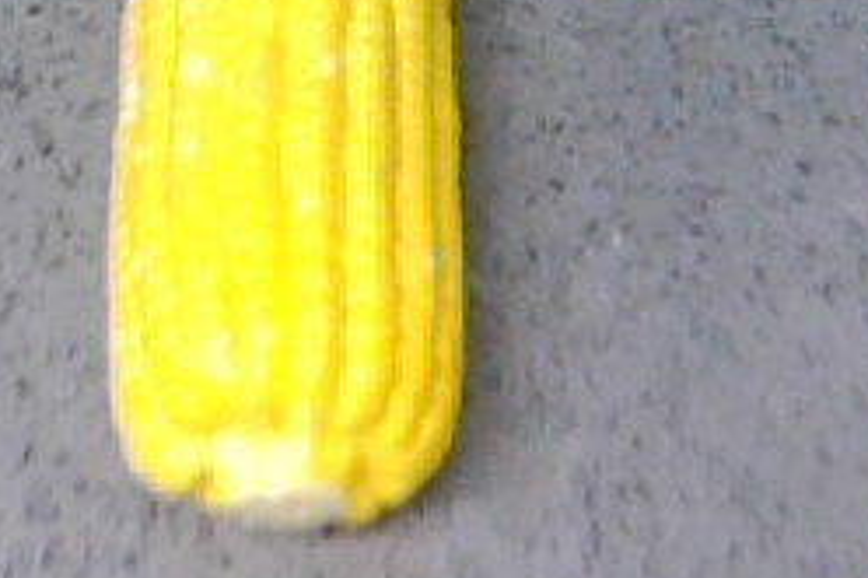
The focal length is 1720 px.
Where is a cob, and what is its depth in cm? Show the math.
Pixel: (288, 232)
Endpoints: (117, 126), (456, 126)
Span in the image = 456 − 117 = 339 px
Actual span ≈ 4.9 cm
Depth = focal length × actual span ÷ span in the image = 1720 × 4.9 ÷ 339 = 24.9 cm
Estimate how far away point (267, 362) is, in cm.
22.8
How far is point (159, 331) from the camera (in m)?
0.234
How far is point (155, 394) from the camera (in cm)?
23.6
